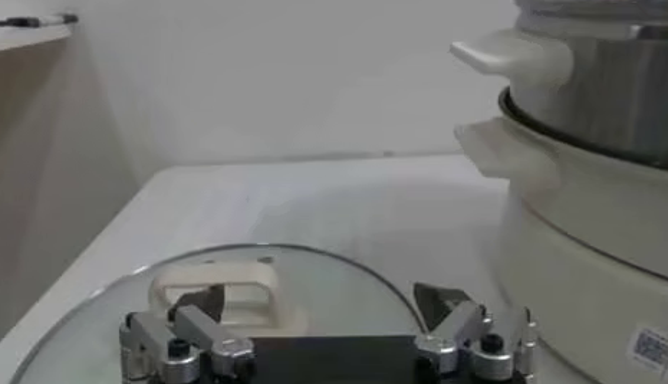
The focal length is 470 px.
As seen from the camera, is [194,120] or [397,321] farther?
[194,120]

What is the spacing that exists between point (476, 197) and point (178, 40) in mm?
423

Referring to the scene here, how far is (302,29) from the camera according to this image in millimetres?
600

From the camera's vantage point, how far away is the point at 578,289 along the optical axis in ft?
0.922

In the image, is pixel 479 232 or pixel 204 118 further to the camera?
pixel 204 118

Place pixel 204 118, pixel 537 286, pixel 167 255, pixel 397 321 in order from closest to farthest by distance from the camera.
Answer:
pixel 537 286
pixel 397 321
pixel 167 255
pixel 204 118

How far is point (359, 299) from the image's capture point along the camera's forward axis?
14.61 inches

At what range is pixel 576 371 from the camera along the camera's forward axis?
308mm

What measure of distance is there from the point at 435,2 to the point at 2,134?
643mm

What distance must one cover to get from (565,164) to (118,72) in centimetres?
57.6

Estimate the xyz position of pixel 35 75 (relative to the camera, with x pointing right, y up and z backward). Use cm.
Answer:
(-42.3, 16.4, -62.7)

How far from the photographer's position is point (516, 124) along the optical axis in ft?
0.961

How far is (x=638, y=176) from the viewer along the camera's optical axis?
0.750 ft

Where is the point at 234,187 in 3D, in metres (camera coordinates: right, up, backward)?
(-0.127, 0.006, -0.593)

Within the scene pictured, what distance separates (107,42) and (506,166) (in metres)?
0.554

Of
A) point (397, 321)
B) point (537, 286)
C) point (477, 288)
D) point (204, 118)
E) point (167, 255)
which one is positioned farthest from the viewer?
point (204, 118)

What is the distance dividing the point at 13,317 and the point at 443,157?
0.792 metres

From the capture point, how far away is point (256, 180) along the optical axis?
61.0 centimetres

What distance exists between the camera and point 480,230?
471 millimetres

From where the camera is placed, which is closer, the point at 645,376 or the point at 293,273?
the point at 645,376

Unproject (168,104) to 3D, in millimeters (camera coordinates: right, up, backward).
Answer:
(-232, 123, -642)

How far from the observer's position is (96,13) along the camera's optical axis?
1.947 ft

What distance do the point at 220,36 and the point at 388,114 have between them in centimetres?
24.6
